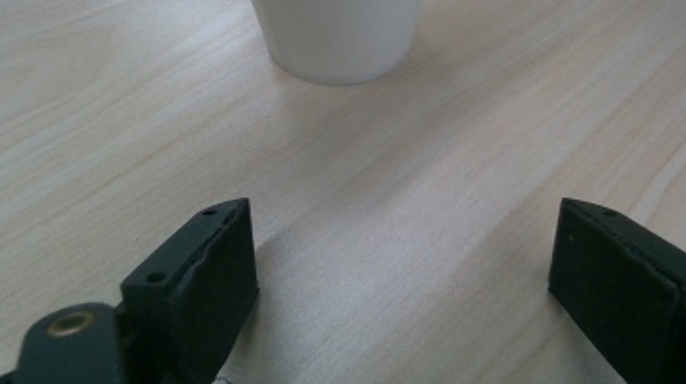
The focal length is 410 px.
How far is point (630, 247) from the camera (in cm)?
7.2
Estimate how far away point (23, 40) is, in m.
0.153
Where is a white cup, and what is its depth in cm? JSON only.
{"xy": [338, 16], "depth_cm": 12.0}
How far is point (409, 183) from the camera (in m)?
0.129
